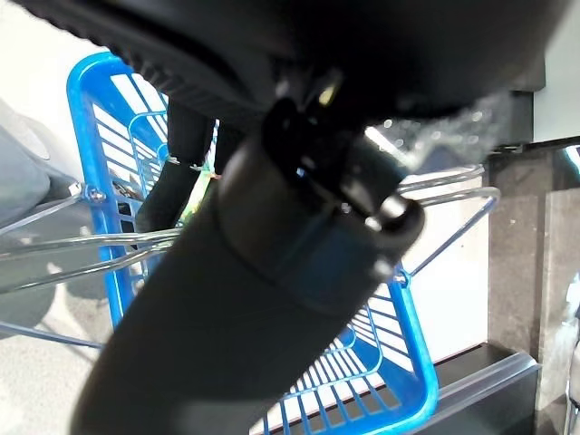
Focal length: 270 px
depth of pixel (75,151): Relative to the camera, pixel (75,151) sits at a depth of 43.3 centimetres.
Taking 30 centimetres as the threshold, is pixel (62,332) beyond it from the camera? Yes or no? Yes
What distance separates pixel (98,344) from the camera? From the lens, pixel (98,344) is about 47.1 centimetres away.
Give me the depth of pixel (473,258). The picture puts pixel (473,258) at a depth of 75.1 centimetres.
